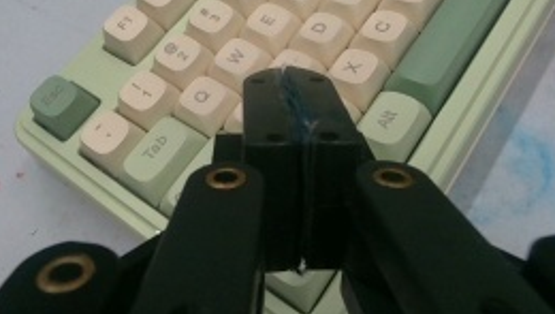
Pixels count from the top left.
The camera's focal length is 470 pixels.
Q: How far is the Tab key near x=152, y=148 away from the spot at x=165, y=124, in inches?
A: 0.4 in.
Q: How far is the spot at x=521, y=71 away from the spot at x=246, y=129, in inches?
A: 4.9 in.
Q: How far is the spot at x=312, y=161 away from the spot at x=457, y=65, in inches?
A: 3.3 in.
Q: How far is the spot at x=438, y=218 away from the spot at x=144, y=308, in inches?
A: 1.7 in.
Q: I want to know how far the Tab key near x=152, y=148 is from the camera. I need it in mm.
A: 146 mm.
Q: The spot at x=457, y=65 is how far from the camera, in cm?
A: 14.7 cm.
